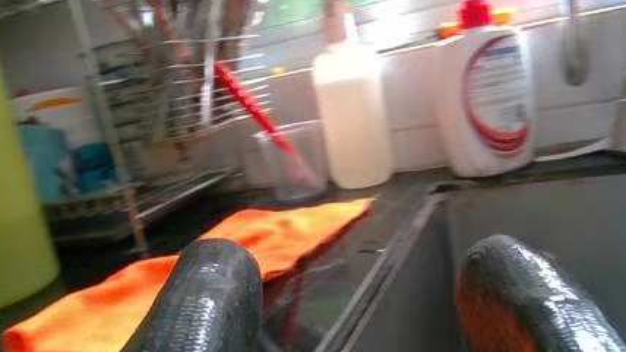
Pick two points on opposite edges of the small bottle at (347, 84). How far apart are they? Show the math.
True span ≈ 6.6 cm
Edge pixels: (314, 89), (380, 81)
Span in pixels = √((380 - 314)² + (89 - 81)²) = 66 px
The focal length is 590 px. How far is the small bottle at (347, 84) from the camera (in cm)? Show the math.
Distance from the camera = focal length × true span / span in pixels = 590 × 6.6 / 66 = 59.0 cm
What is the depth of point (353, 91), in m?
0.58
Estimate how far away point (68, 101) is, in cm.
56.0
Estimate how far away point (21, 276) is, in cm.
46.6
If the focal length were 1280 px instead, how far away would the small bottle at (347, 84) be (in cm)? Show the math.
Distance from the camera = focal length × true span / span in pixels = 1280 × 6.6 / 66 = 128.0 cm
